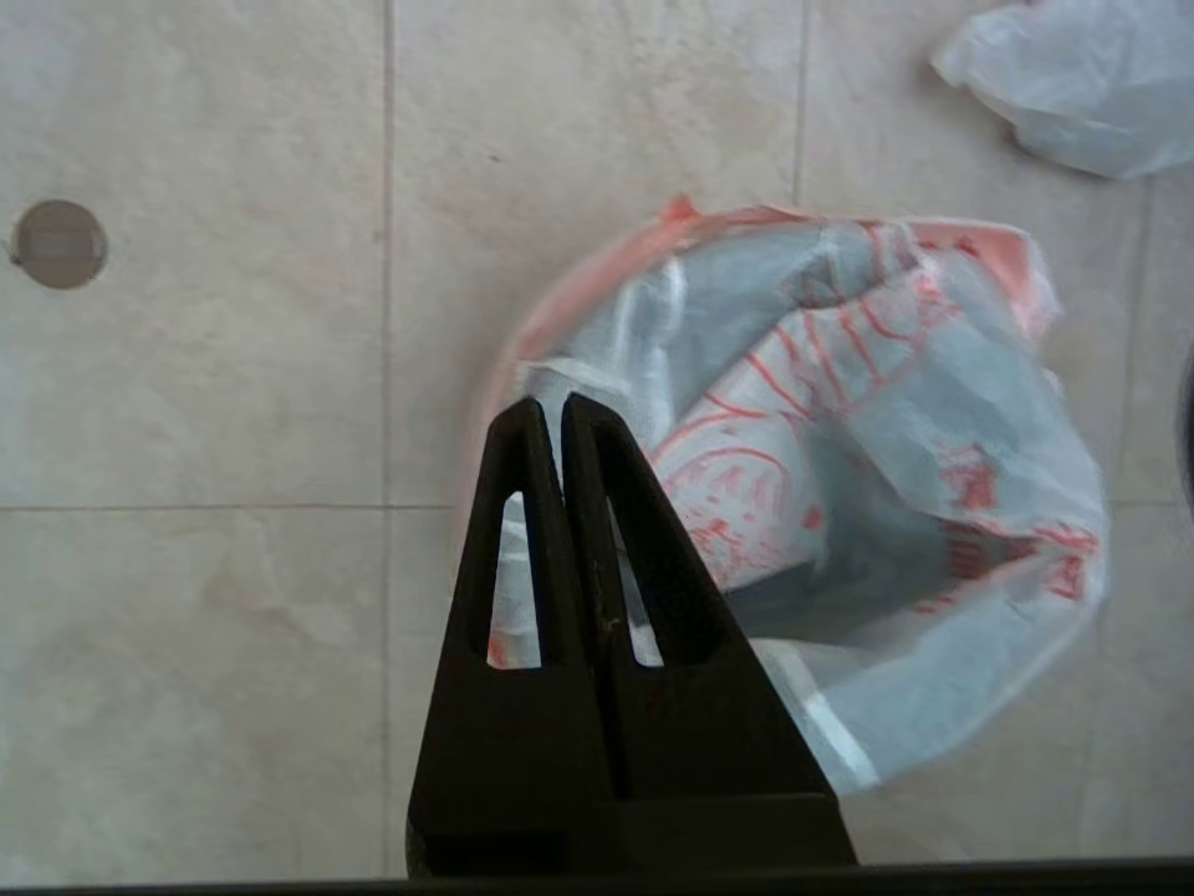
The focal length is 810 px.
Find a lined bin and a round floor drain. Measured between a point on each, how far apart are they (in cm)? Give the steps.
Lined bin: pixel (786, 599), depth: about 43.4 cm
Round floor drain: pixel (57, 244), depth: about 55.9 cm
Offset across the image: about 50.8 cm
Depth offset = 55.9 - 43.4 = 12.5 cm
Distance = sqrt(offset across the image^2 + depth offset^2) = sqrt(50.8^2 + 12.5^2) = 52.3 cm
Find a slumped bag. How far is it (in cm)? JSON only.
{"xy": [1122, 74], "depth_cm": 55.2}
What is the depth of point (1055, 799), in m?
0.713
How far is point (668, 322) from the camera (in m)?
0.333
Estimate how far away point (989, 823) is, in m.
0.709
